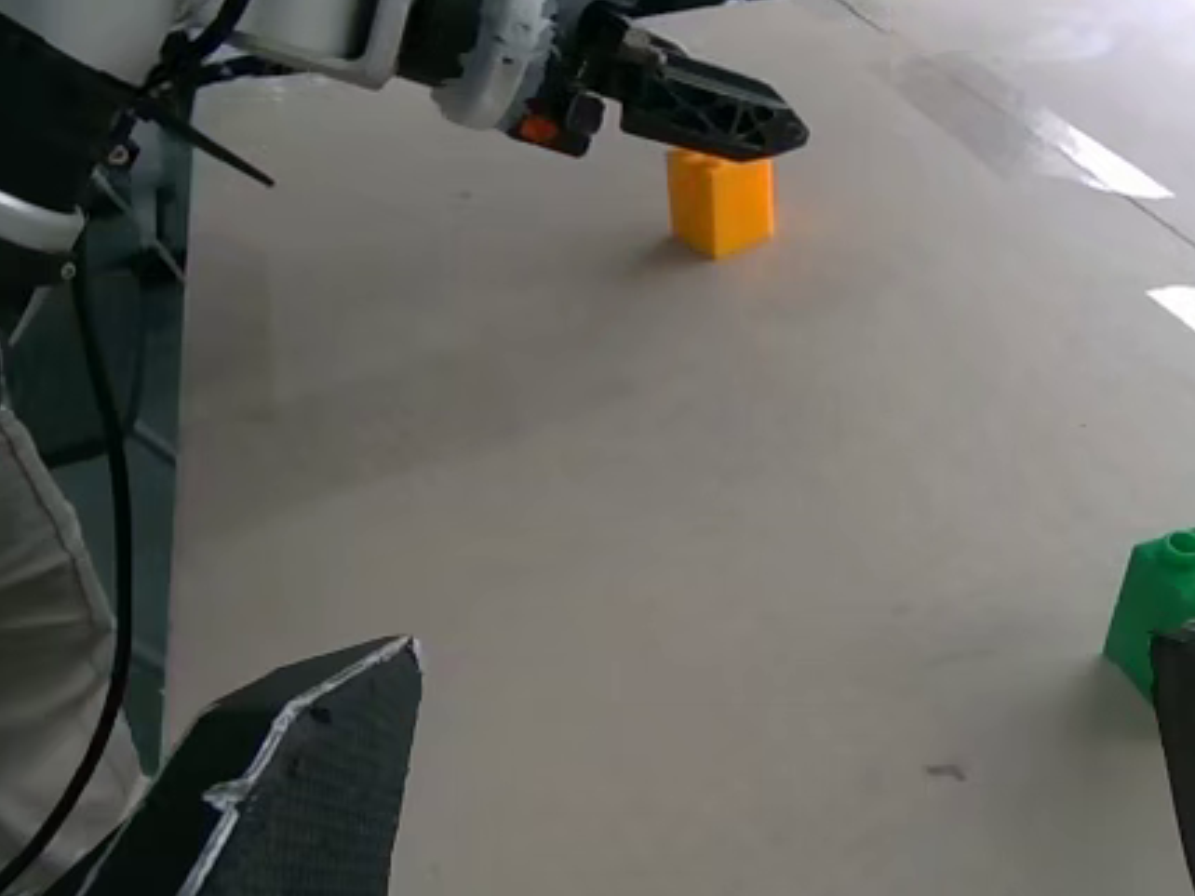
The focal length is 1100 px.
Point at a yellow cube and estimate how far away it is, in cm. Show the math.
Position in the image: (721, 202)
Opposite edges: (671, 203), (772, 203)
Span in pixels = 772 - 671 = 101 px
Actual span ~ 4.1 cm
Distance = focal length * actual span / span in pixels = 1100 * 4.1 / 101 = 44.7 cm
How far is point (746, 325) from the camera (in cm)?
40.6
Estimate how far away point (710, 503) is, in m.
0.330
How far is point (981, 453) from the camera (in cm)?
34.2
